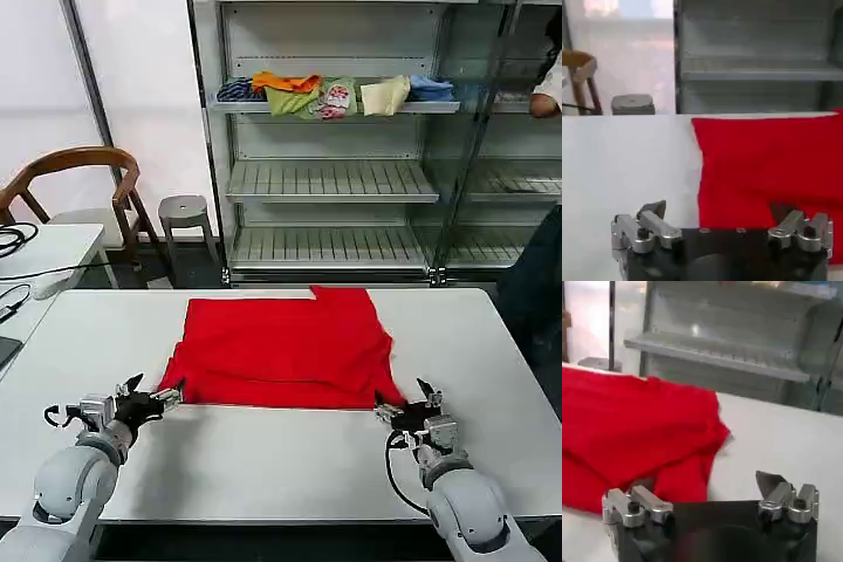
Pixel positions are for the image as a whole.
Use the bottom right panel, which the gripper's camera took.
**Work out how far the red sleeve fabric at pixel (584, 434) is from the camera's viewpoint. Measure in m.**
Somewhere near 0.315 m.

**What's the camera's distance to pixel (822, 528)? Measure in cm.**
Pixel (822, 528) sits about 24.4 cm away.

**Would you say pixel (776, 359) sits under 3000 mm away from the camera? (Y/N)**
Y

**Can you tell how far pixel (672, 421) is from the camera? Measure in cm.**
Depth: 37.3 cm.

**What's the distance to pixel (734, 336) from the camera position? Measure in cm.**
Approximately 148.1 cm.

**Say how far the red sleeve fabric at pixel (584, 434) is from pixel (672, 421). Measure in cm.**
approx 12.0 cm

